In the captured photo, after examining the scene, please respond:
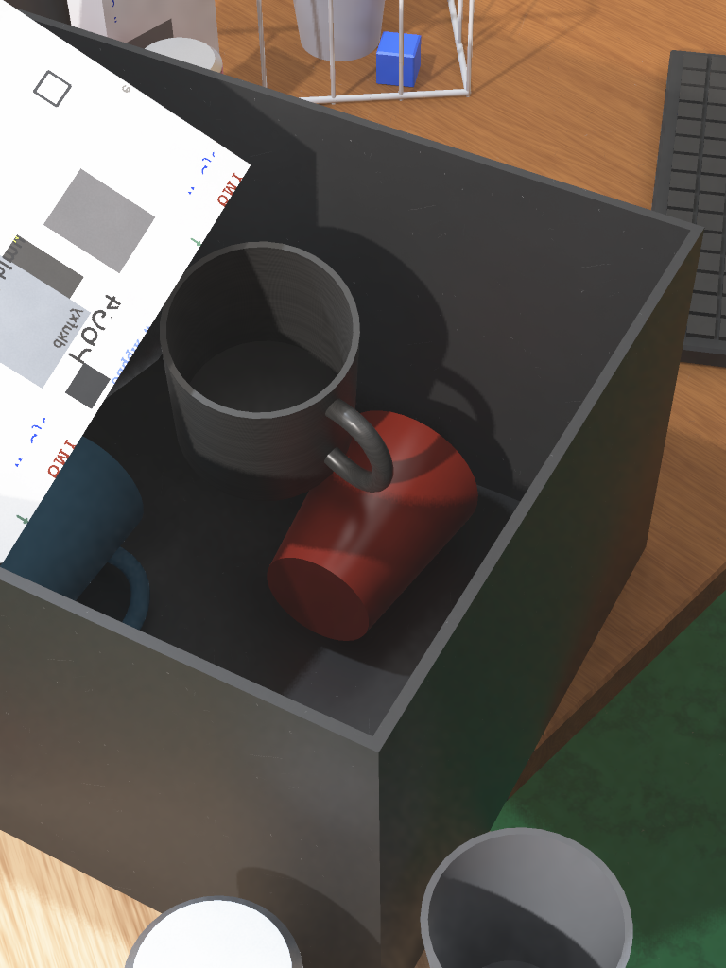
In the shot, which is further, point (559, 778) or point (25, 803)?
point (559, 778)

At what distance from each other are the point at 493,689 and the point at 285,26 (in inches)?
27.26

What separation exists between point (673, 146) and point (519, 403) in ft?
1.072

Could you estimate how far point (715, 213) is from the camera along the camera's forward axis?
3.414 ft

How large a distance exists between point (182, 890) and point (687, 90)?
674mm

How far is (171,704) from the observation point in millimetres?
595

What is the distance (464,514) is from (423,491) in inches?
1.47

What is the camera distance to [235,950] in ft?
1.979

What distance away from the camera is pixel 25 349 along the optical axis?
68.3 centimetres

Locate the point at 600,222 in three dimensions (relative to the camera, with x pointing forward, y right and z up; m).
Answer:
(0.737, 0.106, 0.117)

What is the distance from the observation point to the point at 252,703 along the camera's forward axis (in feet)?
1.849

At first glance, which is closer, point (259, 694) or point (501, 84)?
point (259, 694)

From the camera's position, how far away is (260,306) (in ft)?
2.662

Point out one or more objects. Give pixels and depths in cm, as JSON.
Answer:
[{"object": "block", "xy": [391, 59], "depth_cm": 114.2}, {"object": "mug", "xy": [267, 360], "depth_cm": 84.0}]

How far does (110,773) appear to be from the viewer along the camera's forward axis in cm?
66.5

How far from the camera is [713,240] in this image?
1.021 m

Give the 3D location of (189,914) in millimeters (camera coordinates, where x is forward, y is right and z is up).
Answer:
(613, -64, -160)

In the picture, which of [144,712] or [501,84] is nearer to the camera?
[144,712]
